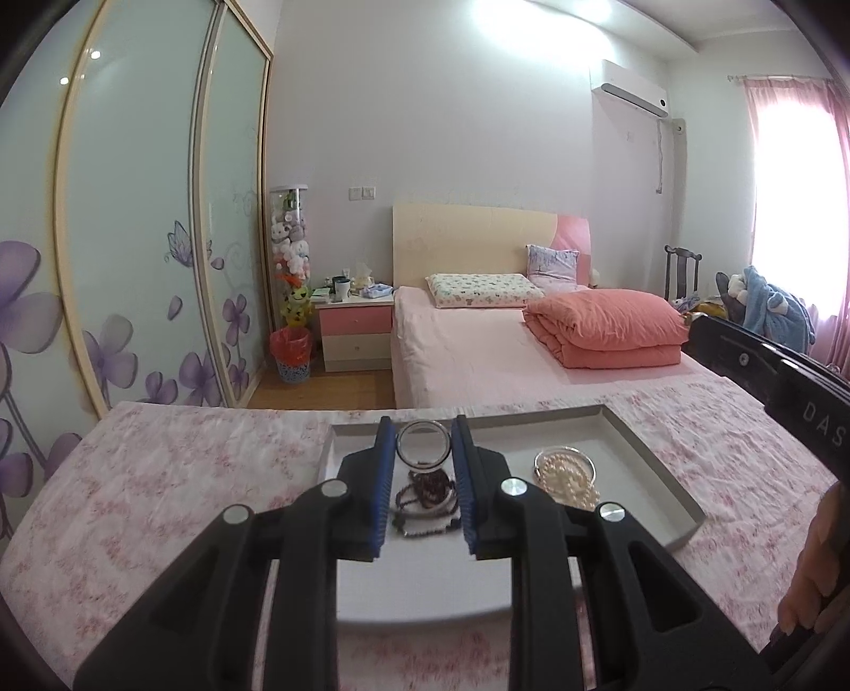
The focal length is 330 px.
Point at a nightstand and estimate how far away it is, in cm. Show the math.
Position in the image: (355, 327)
Edge pixels: (354, 296), (357, 370)
Size in the image = sqrt((357 - 354)^2 + (370 - 296)^2) = 74 px
Physical size ≈ 45.9 cm
Depth = focal length * physical size / size in the image = 330 * 45.9 / 74 = 204.7 cm
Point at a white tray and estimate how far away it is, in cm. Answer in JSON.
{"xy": [429, 579], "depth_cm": 19.8}
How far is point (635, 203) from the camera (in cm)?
217.5
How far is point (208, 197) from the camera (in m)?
1.159
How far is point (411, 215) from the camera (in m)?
1.994
